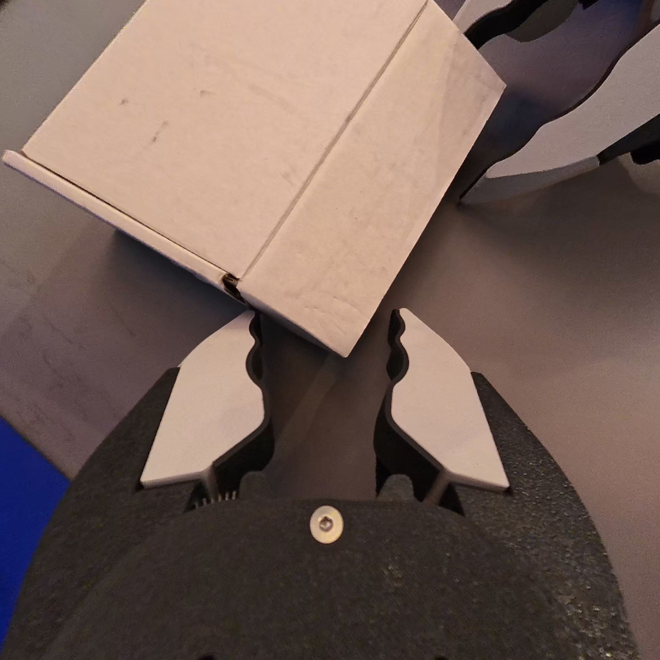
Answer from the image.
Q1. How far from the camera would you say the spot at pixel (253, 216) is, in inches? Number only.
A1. 4.1

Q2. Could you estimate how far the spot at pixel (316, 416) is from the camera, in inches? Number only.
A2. 5.7

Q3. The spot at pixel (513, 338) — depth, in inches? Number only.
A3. 5.9

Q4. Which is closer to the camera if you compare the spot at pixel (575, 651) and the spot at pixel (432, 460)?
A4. spot at pixel (575, 651)

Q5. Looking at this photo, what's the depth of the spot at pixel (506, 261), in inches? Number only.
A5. 6.1

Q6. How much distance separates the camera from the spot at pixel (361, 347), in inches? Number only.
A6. 5.9

